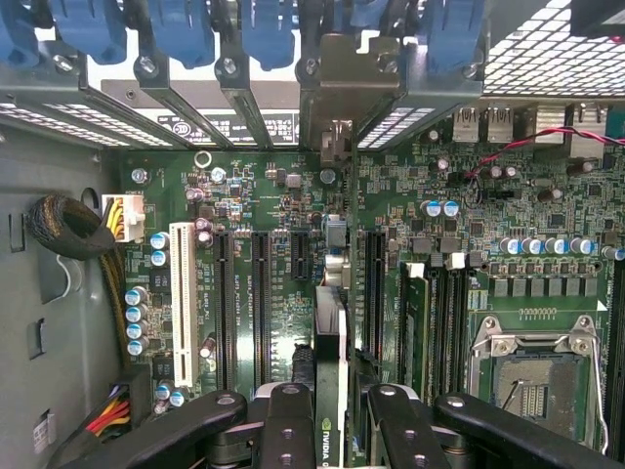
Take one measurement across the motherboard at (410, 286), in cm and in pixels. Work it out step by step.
Actual span ≈ 27.8 cm
Edges: (126, 270), (618, 298)
Span in pixels = sqrt((618 - 126)^2 + (298 - 270)^2) = 493 px
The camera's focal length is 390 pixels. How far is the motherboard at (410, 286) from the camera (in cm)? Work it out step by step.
Distance = focal length * actual span / span in pixels = 390 * 27.8 / 493 = 22.0 cm
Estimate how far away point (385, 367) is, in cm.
21.6
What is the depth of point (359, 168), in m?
0.208
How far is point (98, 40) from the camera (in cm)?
8.4
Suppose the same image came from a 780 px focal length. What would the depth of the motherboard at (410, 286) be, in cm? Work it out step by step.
Distance = focal length * actual span / span in pixels = 780 * 27.8 / 493 = 44.0 cm
